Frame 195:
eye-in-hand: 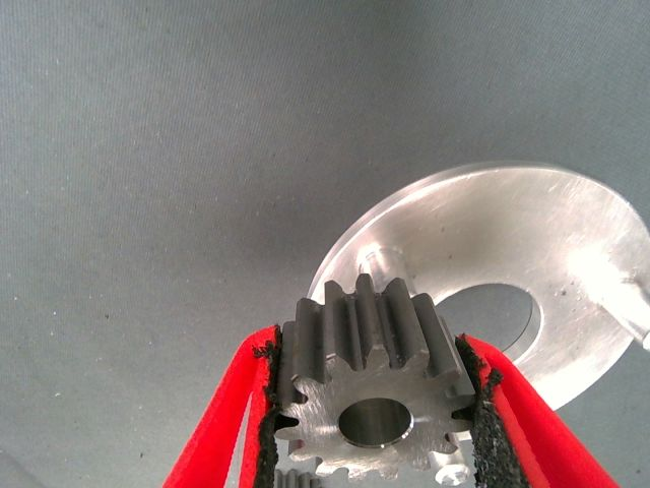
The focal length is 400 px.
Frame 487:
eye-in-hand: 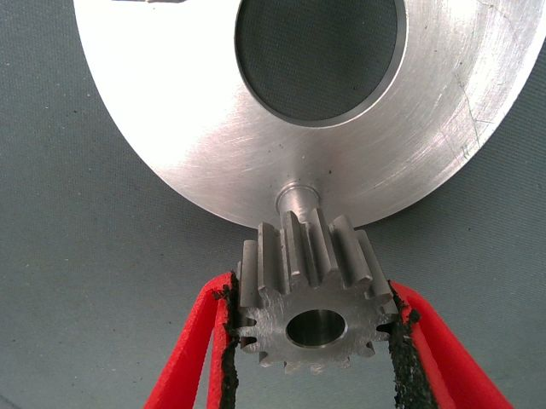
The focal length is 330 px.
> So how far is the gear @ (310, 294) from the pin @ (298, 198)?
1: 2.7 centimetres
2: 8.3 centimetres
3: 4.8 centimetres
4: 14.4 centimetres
3
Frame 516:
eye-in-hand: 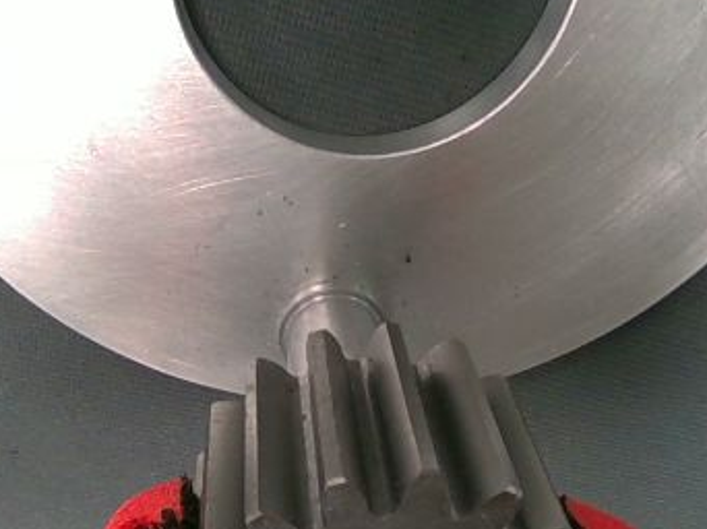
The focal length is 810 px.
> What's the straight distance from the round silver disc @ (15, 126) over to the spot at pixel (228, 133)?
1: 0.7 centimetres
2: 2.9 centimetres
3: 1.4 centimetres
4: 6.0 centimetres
2
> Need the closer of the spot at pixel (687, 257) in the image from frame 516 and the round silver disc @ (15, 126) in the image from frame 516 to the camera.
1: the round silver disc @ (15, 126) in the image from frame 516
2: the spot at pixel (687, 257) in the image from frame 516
1
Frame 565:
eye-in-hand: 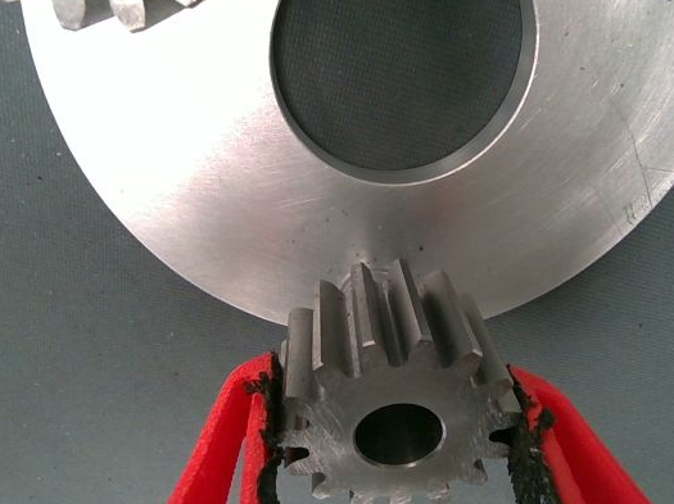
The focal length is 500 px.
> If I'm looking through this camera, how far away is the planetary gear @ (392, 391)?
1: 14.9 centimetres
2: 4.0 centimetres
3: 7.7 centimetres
3
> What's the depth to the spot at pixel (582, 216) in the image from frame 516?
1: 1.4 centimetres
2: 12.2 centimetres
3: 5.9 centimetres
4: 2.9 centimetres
2
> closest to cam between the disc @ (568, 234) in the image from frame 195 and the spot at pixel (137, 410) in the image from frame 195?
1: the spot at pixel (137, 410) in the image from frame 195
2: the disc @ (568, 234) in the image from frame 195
2
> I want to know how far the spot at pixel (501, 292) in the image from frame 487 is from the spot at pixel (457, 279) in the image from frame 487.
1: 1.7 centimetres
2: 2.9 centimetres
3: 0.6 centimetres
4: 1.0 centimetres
2
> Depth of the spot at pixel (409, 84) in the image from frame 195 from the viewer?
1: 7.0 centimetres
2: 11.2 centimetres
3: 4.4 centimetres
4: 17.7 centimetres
2
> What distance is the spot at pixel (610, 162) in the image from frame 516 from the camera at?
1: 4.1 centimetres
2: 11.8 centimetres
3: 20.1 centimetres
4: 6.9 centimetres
2
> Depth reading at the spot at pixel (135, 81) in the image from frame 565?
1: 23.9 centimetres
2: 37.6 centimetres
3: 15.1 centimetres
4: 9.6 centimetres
4
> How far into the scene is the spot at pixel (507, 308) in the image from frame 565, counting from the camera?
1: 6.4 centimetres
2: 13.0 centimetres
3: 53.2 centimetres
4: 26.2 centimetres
2
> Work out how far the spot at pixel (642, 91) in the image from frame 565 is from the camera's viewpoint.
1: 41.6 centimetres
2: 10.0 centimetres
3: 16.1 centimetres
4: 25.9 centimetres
2
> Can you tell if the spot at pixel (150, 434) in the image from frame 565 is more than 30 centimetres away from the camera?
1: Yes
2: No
2
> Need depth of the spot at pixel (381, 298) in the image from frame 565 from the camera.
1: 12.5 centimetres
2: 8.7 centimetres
2
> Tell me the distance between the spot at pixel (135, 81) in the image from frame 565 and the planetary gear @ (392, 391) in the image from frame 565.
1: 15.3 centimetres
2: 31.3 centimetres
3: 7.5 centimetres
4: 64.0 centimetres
3
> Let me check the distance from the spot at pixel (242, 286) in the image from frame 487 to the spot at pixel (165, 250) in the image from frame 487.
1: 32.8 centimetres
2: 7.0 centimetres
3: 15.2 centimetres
2
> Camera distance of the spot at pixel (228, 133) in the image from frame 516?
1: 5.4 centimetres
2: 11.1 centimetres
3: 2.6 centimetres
2
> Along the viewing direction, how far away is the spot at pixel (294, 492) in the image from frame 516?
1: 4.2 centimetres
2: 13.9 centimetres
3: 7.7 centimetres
3
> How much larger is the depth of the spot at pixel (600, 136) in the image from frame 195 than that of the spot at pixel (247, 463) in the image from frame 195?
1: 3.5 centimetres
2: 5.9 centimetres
2
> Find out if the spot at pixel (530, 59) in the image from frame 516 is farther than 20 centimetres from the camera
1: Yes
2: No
2
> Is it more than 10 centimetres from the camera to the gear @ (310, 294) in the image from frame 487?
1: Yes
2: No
2
